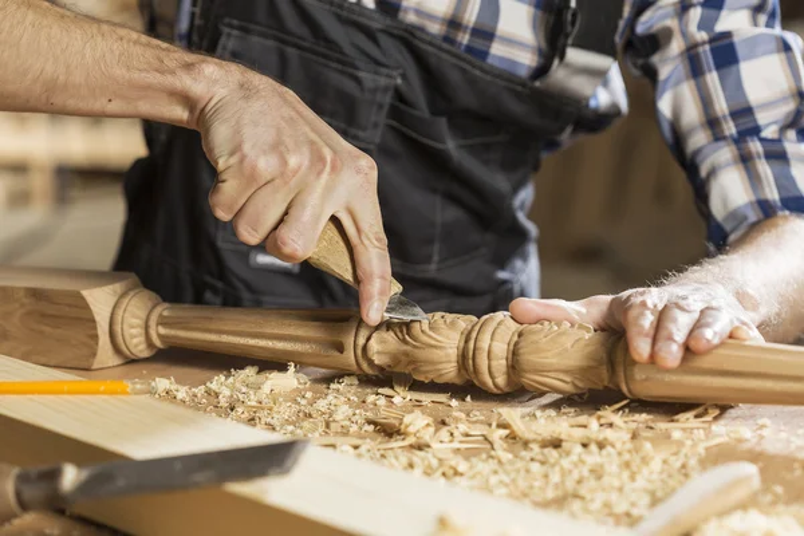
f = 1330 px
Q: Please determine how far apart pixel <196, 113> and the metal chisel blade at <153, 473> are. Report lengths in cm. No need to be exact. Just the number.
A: 28
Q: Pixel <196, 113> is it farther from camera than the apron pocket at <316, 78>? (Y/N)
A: N
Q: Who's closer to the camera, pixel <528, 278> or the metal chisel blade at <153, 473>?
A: metal chisel blade at <153, 473>
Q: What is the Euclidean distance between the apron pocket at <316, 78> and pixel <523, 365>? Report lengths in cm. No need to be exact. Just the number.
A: 33
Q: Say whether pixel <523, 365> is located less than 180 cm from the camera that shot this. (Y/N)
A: Y
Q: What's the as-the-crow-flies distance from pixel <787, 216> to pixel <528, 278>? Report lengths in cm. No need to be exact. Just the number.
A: 26
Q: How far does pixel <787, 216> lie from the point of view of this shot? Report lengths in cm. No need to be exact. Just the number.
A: 97
